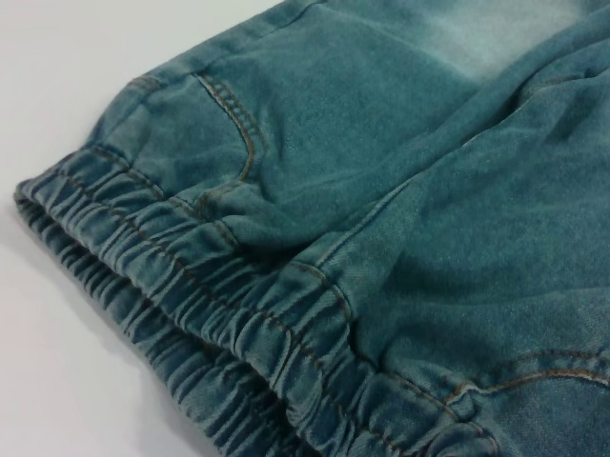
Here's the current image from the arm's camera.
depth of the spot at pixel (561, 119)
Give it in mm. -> ~296 mm.
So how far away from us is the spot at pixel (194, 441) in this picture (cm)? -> ~20 cm.
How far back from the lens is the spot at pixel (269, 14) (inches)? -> ~14 in.
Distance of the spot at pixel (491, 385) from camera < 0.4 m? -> Yep.
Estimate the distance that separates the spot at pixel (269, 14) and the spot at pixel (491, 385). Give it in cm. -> ~25 cm.
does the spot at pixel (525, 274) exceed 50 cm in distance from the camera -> Nope.
